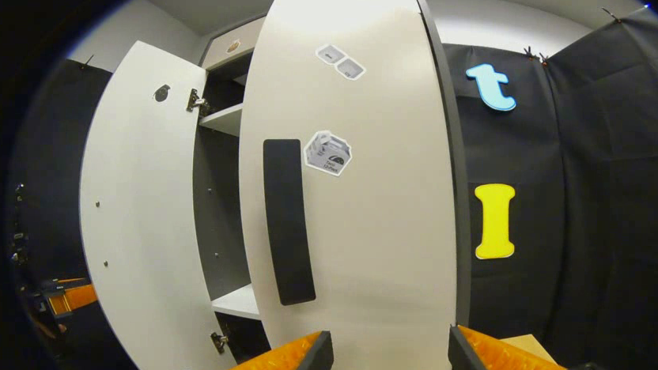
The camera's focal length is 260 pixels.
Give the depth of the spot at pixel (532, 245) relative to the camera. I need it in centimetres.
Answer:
About 76.0 centimetres from the camera.
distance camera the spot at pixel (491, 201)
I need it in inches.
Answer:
Estimated at 33.1 inches.
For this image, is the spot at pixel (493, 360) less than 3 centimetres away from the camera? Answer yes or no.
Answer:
No.
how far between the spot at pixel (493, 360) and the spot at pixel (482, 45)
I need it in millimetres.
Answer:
I get 1520 millimetres.
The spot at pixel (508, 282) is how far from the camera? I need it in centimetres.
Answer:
77.1 centimetres from the camera.
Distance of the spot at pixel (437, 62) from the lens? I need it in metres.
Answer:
0.326 metres, roughly.
